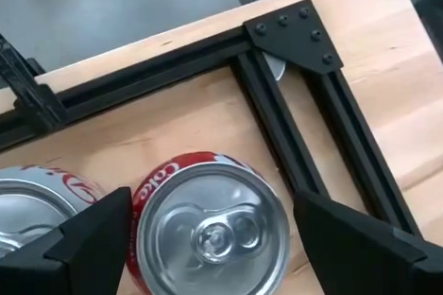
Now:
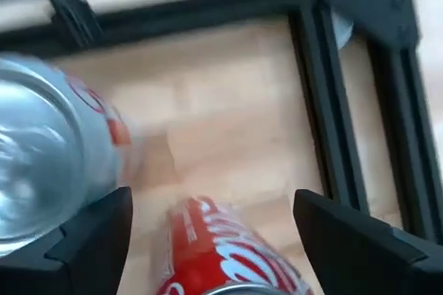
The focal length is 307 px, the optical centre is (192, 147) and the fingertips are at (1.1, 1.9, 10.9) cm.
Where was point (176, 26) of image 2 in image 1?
[133, 91]
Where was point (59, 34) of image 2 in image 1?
[27, 121]
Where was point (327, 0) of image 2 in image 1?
[257, 44]
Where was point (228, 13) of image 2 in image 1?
[177, 71]
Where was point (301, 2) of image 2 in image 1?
[237, 50]
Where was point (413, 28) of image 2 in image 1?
[334, 55]
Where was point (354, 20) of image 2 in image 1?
[285, 57]
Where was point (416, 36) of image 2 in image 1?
[338, 61]
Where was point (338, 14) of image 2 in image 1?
[270, 54]
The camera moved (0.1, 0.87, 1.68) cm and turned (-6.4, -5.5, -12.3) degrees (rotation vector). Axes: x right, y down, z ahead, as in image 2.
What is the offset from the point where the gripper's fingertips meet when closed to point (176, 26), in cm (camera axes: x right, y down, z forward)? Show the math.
Match in image 1: (133, 91)
Lens distortion: small, but there's too little parallax to triangulate reliably
Depth by eye ≈ 19.1 cm
Right of the camera = (x - centre x) × depth / focal length = (176 - 192) × 19.1 / 307 = -1.0 cm
Down from the camera = (y - centre y) × depth / focal length = (26 - 147) × 19.1 / 307 = -7.5 cm
From the fingertips = (right, down, depth) - fingertips = (-1.0, -7.5, 19.1) - (1.1, 1.9, 10.9) = (-2.1, -9.4, 8.2) cm
If I closed now, would that point be between the fingertips? no
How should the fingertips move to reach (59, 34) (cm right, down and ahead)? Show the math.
Match in image 1: (27, 121)
Lens distortion: small
With the camera's turn undone = (27, 121) rotated by (6.4, 5.5, 12.3) degrees = (73, 57)
Disparity in y = 57 - 34 = 23 px
Pixels from centre = 57 - 147 = -90 px
Depth = (focal length × move down - pixels from centre × move ahead) / disparity = (307 × 0.87 - (-90) × 1.68) / 23 = (267.09 - (-151.2)) / 23 = 418.29 / 23 = 18.2 cm
Right of the camera = (x - centre x) × depth / focal length = (59 - 192) × 18.2 / 307 = -7.9 cm
Down from the camera = (y - centre y) × depth / focal length = (34 - 147) × 18.2 / 307 = -6.7 cm
From the fingertips = (right, down, depth) - fingertips = (-7.9, -6.7, 18.2) - (1.1, 1.9, 10.9) = (-9.0, -8.6, 7.3) cm
If I closed now, would that point be between the fingertips? no
